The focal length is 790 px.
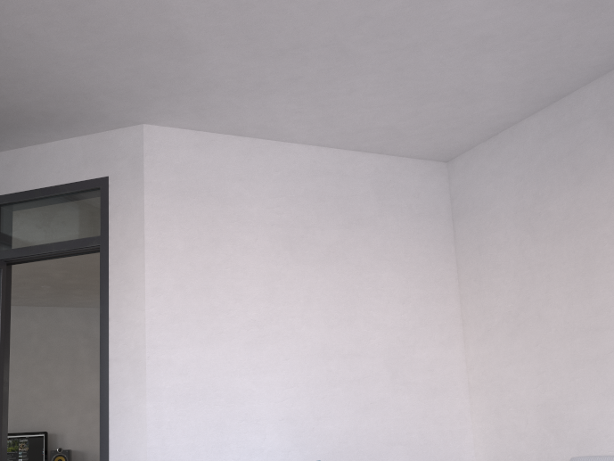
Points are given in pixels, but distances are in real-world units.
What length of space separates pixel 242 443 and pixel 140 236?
1386 mm

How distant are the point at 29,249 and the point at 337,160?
2109mm

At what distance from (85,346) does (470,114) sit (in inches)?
230

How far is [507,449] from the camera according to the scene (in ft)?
16.7

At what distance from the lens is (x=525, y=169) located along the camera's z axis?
16.9 ft

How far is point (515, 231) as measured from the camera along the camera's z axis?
17.0 ft

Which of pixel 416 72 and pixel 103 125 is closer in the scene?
pixel 416 72

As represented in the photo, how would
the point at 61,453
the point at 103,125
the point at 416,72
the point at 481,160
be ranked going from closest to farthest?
the point at 416,72
the point at 103,125
the point at 481,160
the point at 61,453

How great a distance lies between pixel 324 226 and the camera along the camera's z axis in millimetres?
5323

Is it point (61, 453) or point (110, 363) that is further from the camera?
point (61, 453)

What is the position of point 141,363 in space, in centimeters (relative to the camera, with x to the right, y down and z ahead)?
(-96, 77, 457)

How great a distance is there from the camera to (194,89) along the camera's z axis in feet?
14.8

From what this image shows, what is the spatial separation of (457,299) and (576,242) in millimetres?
1168

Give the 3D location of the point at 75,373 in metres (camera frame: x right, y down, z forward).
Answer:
(-2.66, 1.64, 9.04)

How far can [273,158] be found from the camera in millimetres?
5283

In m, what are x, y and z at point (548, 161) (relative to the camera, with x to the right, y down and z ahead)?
(1.51, -0.43, 4.96)

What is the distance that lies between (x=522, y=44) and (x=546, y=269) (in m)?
1.46

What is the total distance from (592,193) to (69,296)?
19.3ft

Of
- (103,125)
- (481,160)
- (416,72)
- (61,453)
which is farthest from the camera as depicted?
(61,453)

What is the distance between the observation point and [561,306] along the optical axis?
476cm

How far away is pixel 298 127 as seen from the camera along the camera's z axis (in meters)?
5.12

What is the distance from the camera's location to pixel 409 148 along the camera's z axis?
5.60 metres
